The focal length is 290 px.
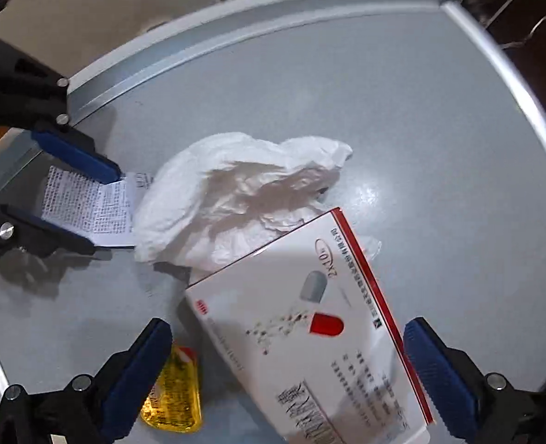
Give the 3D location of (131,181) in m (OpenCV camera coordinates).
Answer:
(-0.081, -0.024, 0.149)

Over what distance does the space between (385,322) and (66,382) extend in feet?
0.620

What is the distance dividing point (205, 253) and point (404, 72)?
7.19 inches

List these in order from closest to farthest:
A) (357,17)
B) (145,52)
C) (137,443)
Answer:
(137,443) → (145,52) → (357,17)

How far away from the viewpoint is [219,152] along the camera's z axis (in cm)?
10.3

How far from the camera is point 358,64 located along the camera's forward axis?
0.171 meters

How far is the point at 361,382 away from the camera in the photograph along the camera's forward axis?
0.105 metres

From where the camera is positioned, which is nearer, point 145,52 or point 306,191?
point 306,191

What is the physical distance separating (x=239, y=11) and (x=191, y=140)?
0.331 feet

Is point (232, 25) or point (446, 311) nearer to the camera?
point (446, 311)

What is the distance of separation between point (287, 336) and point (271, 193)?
0.056 m

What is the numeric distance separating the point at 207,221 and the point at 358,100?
0.405 ft

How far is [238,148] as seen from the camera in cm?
10.5

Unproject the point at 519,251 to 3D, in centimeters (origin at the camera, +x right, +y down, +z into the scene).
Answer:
(17.7, 1.7, 14.8)

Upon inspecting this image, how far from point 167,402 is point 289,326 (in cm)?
7.5

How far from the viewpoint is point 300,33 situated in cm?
17.6

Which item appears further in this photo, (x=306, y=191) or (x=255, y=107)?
(x=255, y=107)

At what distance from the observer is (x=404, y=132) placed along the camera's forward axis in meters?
0.161

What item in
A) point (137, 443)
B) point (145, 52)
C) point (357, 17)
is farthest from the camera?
point (357, 17)

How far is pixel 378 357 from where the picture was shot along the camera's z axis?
106mm

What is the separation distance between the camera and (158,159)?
153 millimetres

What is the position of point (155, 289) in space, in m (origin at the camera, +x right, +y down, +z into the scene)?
(-0.062, 0.034, 0.138)

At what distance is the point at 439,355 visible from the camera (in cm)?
7.5
